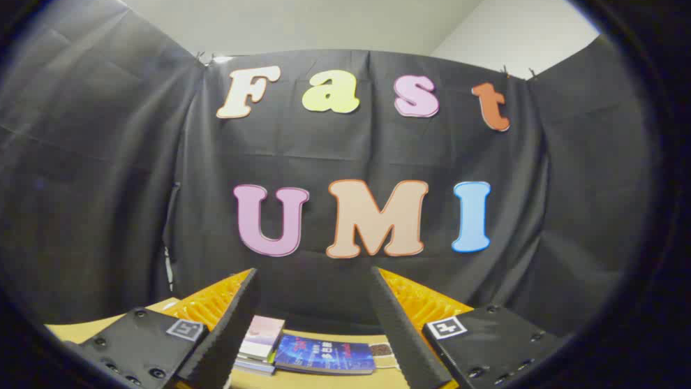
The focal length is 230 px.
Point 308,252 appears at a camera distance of 87 cm.
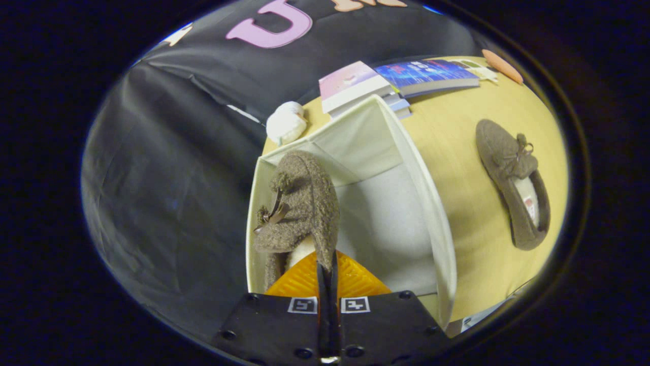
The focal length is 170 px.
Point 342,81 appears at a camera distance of 36 cm.
